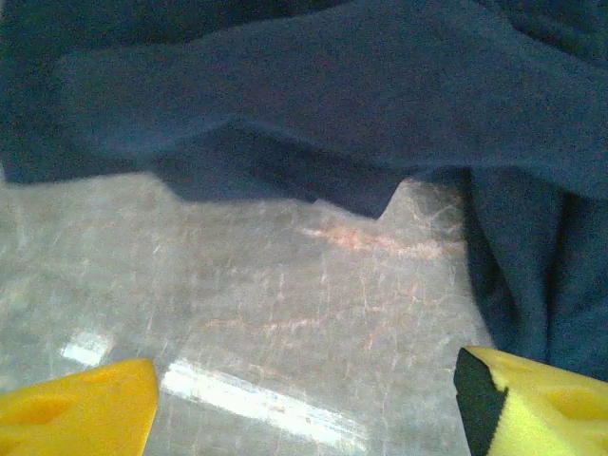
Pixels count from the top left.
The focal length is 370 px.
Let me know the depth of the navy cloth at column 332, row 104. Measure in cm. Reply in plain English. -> 12.9 cm or so.
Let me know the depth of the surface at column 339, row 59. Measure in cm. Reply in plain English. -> 12.6 cm or so.
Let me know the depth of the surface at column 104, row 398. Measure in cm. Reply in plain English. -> 7.1 cm or so.
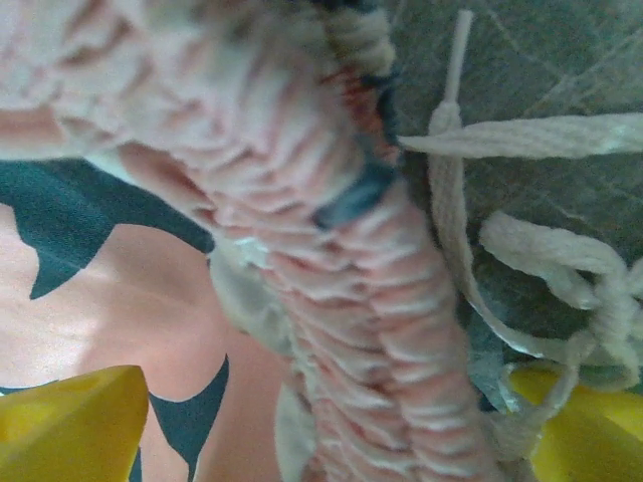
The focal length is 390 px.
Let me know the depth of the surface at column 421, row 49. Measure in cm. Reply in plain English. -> 6.7 cm or so.
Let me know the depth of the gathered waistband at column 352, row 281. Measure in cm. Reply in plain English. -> 6.1 cm or so.
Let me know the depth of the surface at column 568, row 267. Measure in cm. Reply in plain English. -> 7.2 cm or so.
